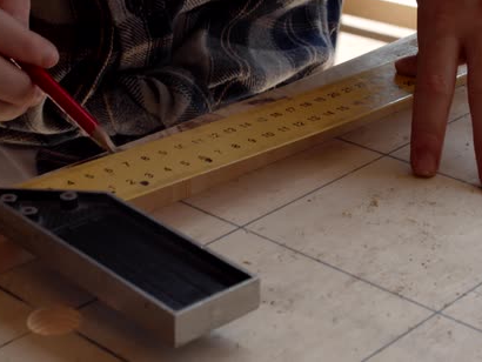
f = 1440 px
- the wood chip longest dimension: 2.4 centimetres
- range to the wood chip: 62.8 centimetres
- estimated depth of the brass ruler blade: 76.0 centimetres
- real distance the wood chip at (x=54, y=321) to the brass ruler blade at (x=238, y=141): 17.7 centimetres
